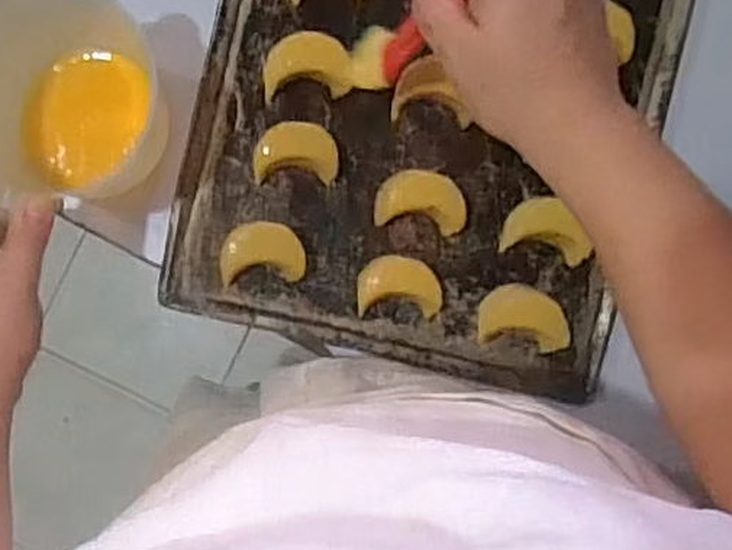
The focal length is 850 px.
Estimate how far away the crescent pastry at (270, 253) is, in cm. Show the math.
Edge pixels: (219, 254), (305, 254)
True size ≈ 6.2 cm
Apparent size = 305 − 219 = 86 px
Depth = focal length × true size / apparent size = 850 × 6.2 / 86 = 61.3 cm
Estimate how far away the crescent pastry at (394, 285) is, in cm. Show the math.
Edge pixels: (356, 288), (441, 288)
True size ≈ 6.2 cm
Apparent size = 441 − 356 = 85 px
Depth = focal length × true size / apparent size = 850 × 6.2 / 85 = 62.0 cm
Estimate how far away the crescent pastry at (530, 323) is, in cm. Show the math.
Edge pixels: (478, 308), (569, 326)
True size ≈ 6.7 cm
Apparent size = √((569 − 478)² + (326 − 308)²) = 93 px
Depth = focal length × true size / apparent size = 850 × 6.7 / 93 = 61.2 cm
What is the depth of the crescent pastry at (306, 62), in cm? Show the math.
Edge pixels: (262, 67), (350, 67)
True size ≈ 6.2 cm
Apparent size = 350 − 262 = 88 px
Depth = focal length × true size / apparent size = 850 × 6.2 / 88 = 59.9 cm
